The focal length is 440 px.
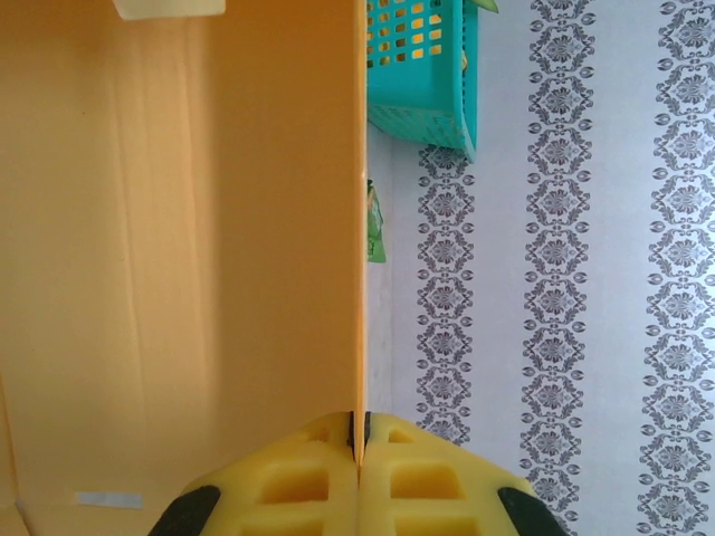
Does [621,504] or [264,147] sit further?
[621,504]

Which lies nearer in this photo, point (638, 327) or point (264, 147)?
point (264, 147)

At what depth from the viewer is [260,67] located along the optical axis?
101 mm

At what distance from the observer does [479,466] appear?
0.07m

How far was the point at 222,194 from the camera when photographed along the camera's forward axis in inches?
4.20

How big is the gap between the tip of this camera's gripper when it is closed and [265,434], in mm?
35

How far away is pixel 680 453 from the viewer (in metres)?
0.50

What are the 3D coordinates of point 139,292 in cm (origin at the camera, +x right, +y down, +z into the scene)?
(-5.6, 0.5, 11.1)

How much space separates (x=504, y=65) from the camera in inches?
20.79

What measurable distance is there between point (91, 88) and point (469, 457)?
0.12 m

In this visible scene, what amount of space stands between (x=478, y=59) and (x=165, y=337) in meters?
0.54

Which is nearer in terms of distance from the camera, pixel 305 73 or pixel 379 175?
pixel 305 73

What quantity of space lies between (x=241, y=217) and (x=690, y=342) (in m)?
0.57

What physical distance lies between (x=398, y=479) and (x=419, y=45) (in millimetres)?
318

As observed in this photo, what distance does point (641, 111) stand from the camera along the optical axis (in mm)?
492

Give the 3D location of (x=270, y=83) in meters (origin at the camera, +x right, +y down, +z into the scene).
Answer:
(-0.020, -0.044, 0.101)

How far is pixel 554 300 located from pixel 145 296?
0.51m

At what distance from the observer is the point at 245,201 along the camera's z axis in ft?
0.35

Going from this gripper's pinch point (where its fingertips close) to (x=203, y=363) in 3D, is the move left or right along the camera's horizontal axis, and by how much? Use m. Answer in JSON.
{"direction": "left", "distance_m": 0.041}

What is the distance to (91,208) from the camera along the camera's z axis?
0.11 meters

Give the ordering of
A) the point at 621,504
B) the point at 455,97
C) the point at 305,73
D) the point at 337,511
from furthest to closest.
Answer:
the point at 621,504
the point at 455,97
the point at 305,73
the point at 337,511

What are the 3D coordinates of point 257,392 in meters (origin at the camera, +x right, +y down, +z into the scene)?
(-0.026, 0.031, 0.115)

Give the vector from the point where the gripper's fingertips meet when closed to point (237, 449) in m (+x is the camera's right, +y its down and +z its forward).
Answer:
(-0.033, 0.013, 0.025)

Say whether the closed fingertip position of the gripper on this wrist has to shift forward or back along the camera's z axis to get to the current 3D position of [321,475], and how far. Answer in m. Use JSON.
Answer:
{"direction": "back", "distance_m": 0.024}

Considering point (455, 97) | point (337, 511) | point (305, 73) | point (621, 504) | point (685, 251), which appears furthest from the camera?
point (621, 504)

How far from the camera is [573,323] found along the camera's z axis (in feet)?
1.73

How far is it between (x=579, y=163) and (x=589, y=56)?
12.2cm
